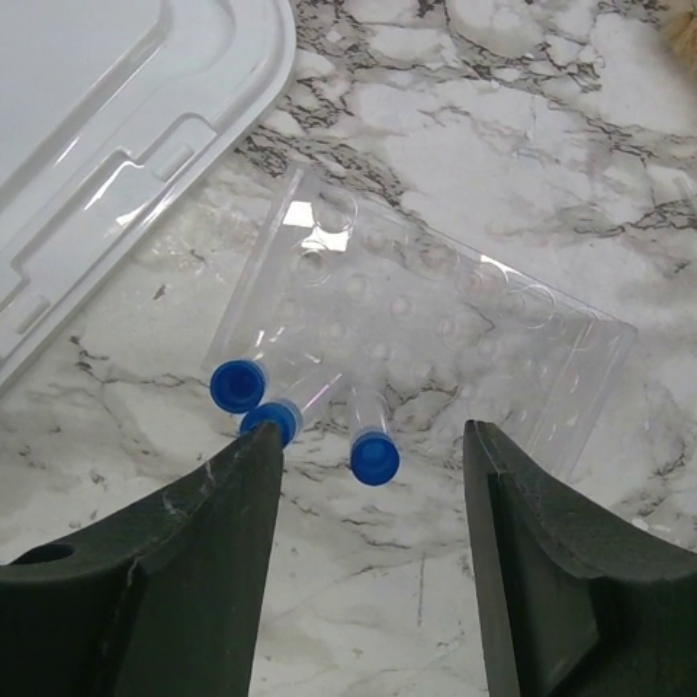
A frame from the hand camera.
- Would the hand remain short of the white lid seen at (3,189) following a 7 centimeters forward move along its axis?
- Yes.
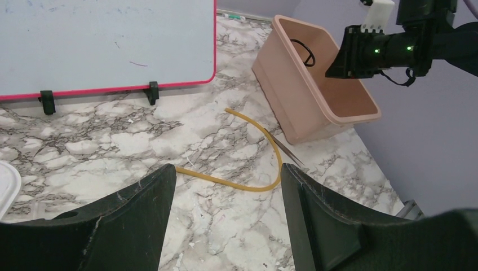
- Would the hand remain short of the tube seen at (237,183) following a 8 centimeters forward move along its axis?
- Yes.
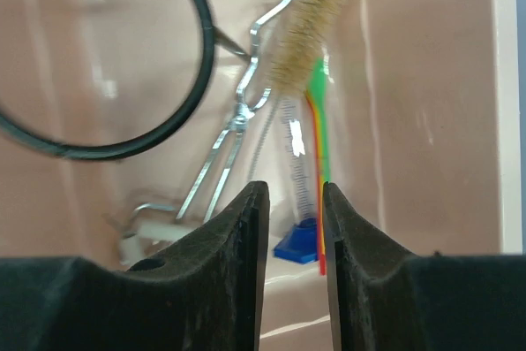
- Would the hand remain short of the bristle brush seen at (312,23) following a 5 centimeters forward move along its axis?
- Yes.
